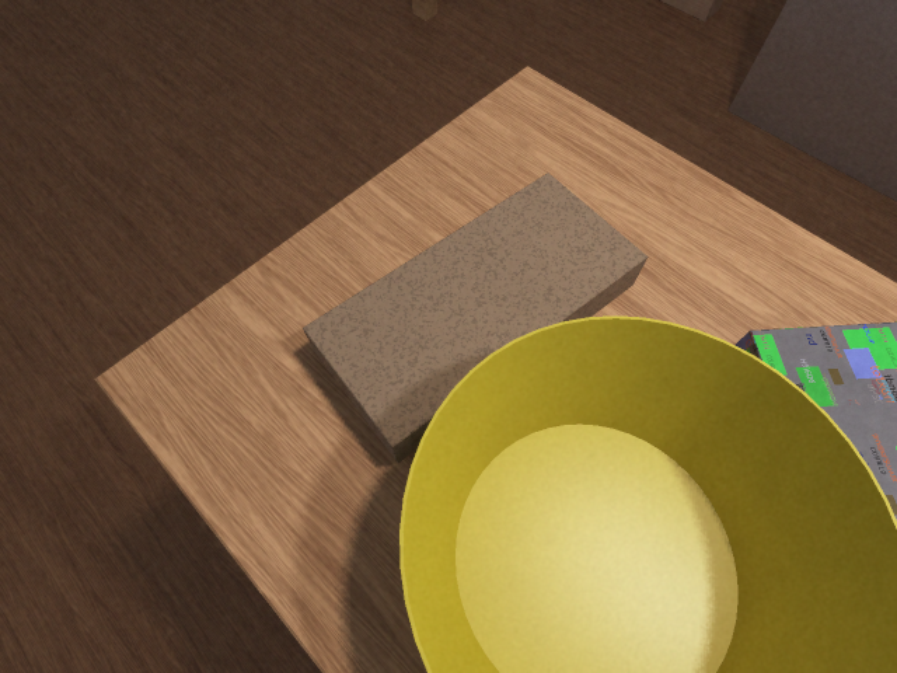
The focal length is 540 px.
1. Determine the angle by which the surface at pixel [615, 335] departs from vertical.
12 degrees
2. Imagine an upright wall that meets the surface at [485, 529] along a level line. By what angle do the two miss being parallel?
90 degrees
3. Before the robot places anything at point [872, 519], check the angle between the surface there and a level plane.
78 degrees
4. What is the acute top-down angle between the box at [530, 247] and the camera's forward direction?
53 degrees
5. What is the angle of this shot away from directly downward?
28 degrees
